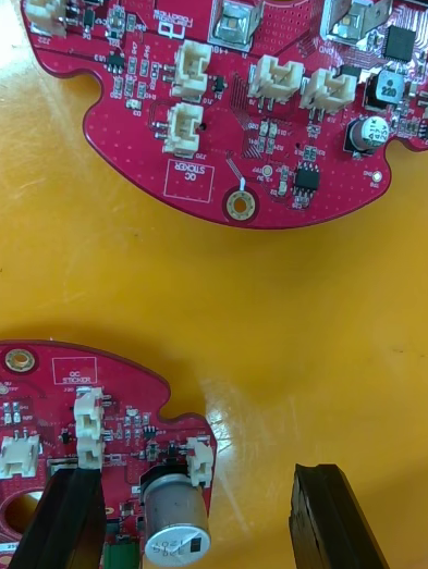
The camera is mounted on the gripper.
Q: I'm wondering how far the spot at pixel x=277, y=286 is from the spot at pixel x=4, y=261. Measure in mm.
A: around 67 mm
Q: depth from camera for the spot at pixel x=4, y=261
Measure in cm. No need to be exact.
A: around 10 cm
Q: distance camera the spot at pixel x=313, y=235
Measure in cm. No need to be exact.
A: around 11 cm
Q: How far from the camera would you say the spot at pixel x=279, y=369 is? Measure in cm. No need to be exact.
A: around 12 cm
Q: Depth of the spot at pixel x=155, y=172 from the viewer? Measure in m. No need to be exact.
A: around 0.08 m
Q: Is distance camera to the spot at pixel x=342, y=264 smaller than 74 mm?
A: no
